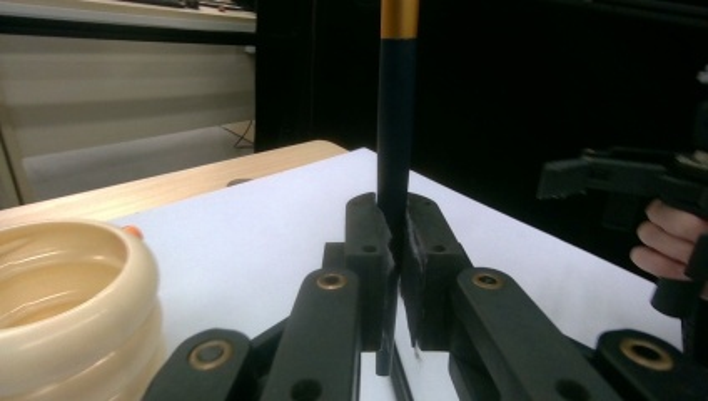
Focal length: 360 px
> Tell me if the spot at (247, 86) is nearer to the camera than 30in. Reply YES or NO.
NO
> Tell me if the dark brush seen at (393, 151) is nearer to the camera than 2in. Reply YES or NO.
NO
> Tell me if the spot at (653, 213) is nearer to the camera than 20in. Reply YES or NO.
YES
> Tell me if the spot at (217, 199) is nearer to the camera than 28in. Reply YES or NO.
YES
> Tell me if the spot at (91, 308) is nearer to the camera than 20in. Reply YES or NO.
YES
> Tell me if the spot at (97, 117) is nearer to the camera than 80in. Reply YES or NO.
YES
